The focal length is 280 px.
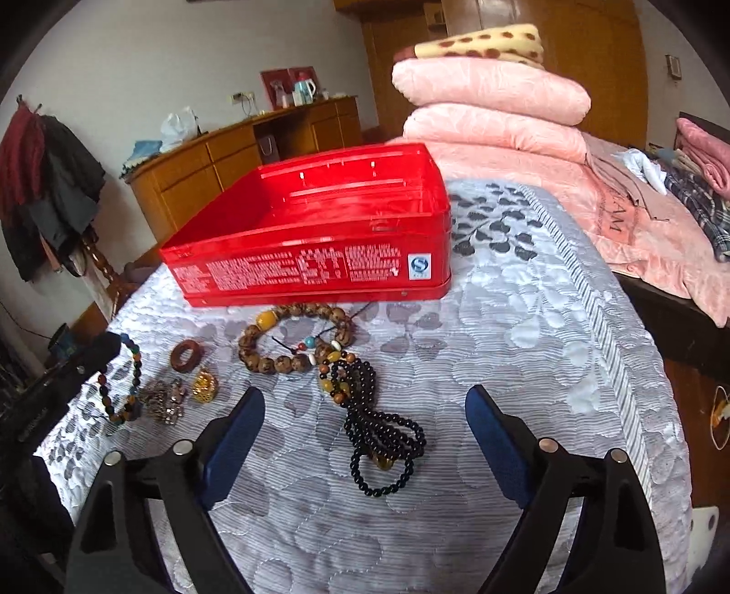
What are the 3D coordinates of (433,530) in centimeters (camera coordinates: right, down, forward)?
(3.0, 9.6, 9.3)

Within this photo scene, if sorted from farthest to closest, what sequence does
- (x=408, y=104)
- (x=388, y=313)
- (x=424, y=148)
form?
(x=408, y=104) → (x=424, y=148) → (x=388, y=313)

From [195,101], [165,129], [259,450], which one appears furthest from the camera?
[195,101]

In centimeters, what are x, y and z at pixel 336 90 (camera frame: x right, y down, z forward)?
(-33.8, -260.1, 254.8)

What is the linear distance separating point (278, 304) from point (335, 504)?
0.157 metres

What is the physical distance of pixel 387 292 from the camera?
7.77 inches

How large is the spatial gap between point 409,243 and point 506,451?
0.130m

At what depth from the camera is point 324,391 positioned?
0.157 meters

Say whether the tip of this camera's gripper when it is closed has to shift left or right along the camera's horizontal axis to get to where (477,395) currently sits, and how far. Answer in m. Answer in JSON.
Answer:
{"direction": "right", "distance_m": 0.042}

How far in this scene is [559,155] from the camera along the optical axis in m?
0.611

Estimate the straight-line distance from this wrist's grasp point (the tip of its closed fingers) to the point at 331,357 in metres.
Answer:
0.033

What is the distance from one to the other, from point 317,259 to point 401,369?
9.0 centimetres

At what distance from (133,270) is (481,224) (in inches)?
68.51

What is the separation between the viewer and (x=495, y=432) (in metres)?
0.080

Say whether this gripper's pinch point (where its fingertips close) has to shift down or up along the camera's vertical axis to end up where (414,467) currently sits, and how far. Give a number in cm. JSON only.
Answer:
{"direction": "down", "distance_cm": 3.8}

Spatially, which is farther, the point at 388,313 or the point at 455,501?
the point at 388,313

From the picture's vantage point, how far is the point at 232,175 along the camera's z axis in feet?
4.800

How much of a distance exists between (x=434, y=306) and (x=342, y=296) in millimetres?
66

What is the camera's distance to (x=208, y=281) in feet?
0.690

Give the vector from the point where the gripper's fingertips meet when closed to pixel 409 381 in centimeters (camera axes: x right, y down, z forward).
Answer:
(2.4, 0.3, 2.5)

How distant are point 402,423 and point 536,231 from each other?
24.5 centimetres

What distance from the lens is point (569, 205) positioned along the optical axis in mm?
525

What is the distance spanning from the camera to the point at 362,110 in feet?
10.102

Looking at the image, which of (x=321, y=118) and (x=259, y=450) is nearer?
(x=259, y=450)

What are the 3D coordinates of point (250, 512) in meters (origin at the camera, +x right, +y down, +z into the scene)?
(-0.058, 0.102, 0.106)

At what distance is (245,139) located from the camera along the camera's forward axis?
1.442m

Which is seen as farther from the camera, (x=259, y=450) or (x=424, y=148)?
(x=424, y=148)
